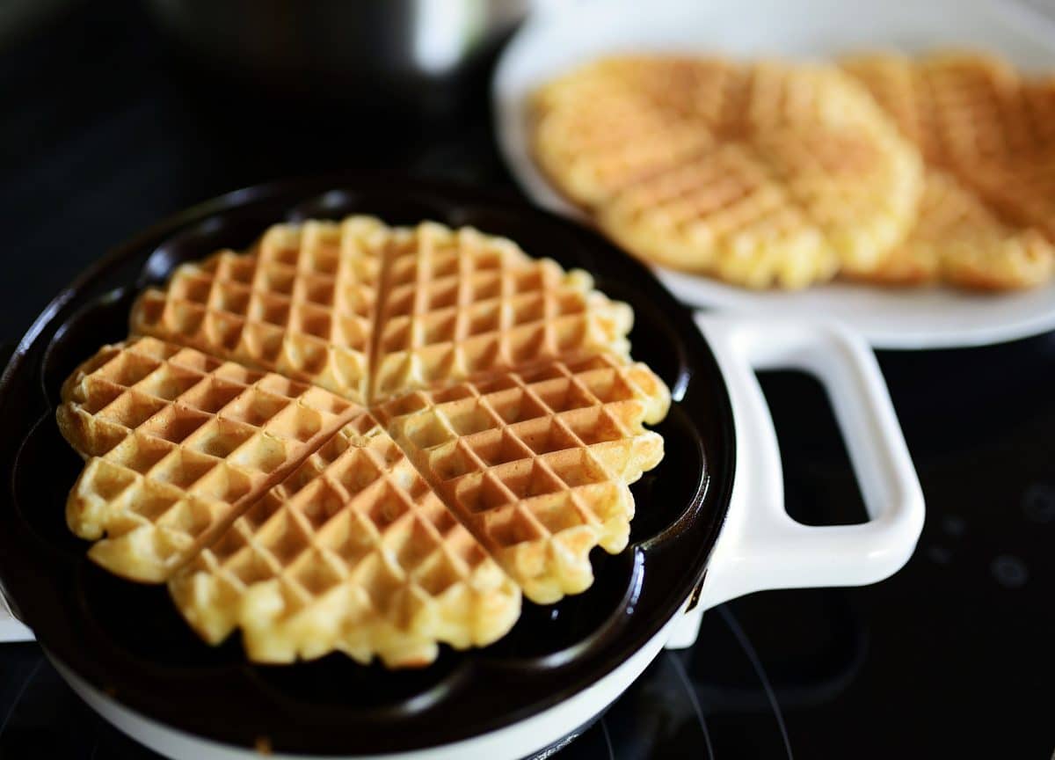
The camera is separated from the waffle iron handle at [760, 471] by 436 mm.
